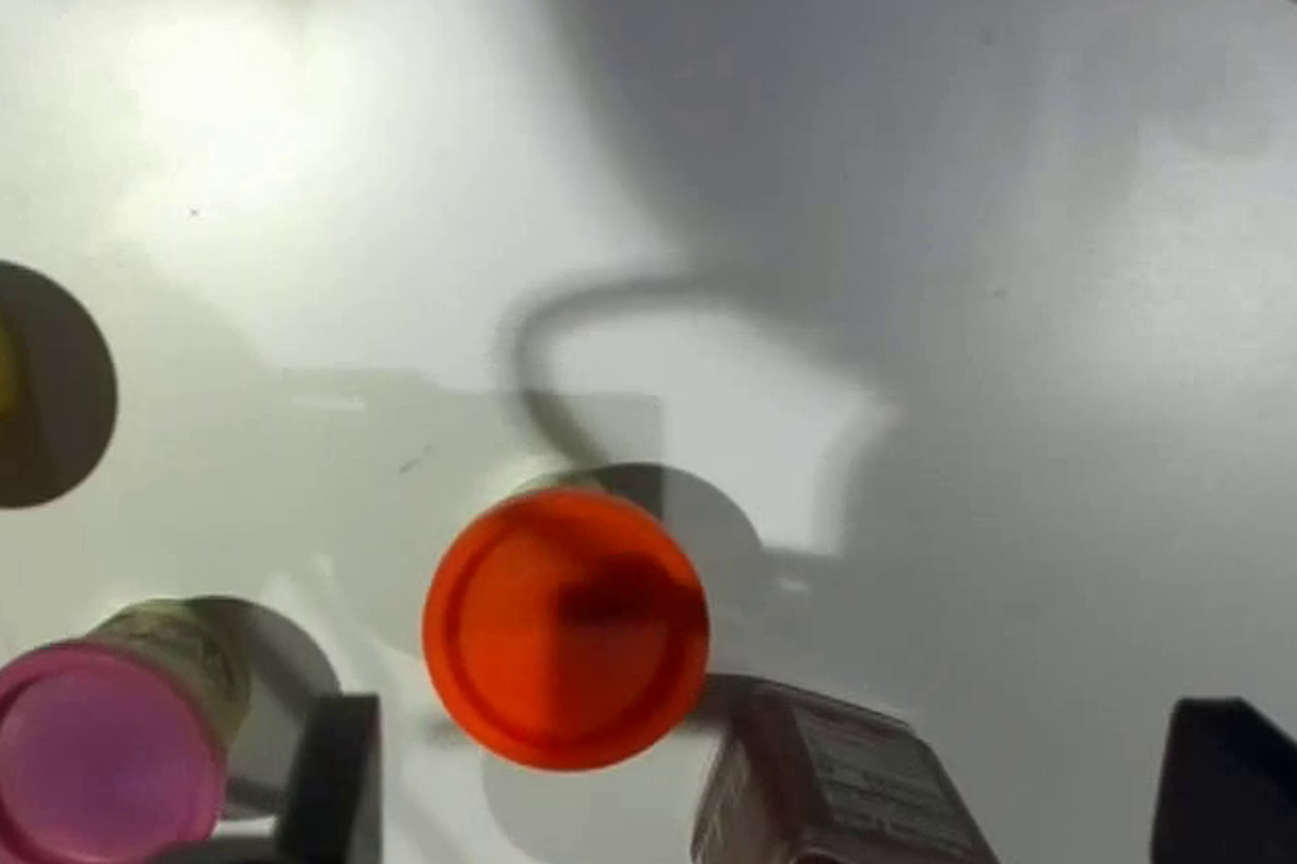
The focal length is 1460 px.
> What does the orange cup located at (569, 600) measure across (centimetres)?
5.0 cm.
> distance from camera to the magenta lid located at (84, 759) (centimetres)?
27.3 cm.
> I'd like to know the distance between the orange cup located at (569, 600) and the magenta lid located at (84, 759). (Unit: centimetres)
9.6 cm.
